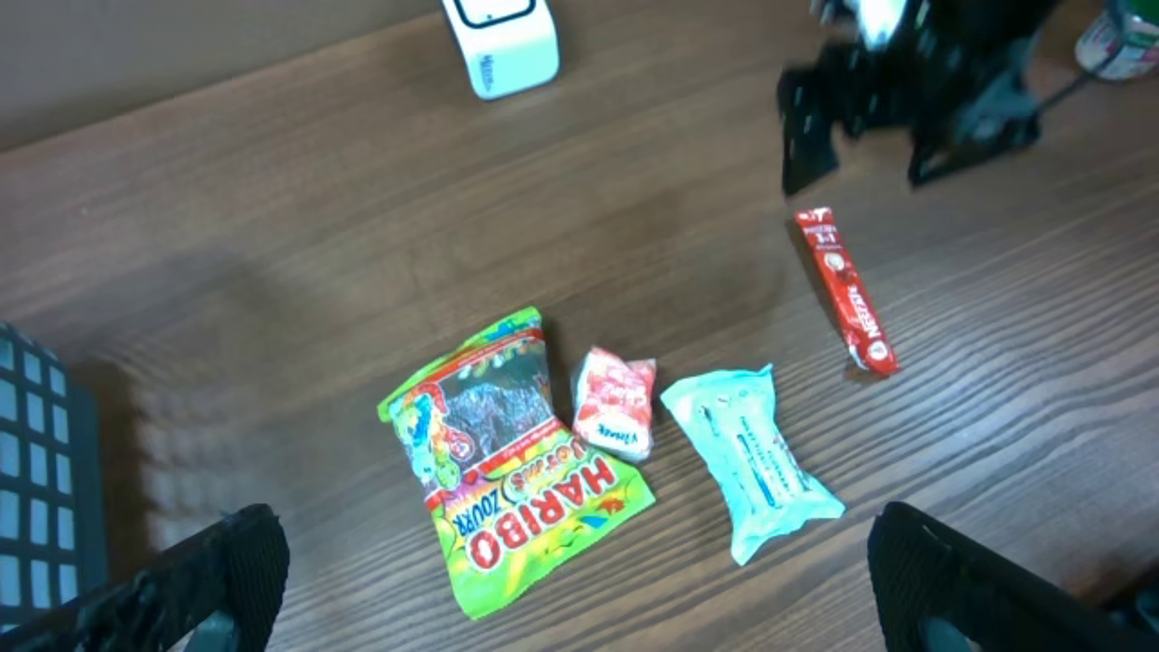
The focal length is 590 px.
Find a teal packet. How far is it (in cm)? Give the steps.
Position in the image: (721, 401)
Edge pixels: (709, 374), (789, 533)
Apparent span = √((789 - 709)² + (533 - 374)²) = 178 px
Actual span ≈ 11.6 cm
Depth = focal length × actual span / apparent span = 590 × 11.6 / 178 = 38.4 cm
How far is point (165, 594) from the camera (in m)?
0.069
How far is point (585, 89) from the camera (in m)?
0.578
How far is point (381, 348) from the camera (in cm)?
46.4
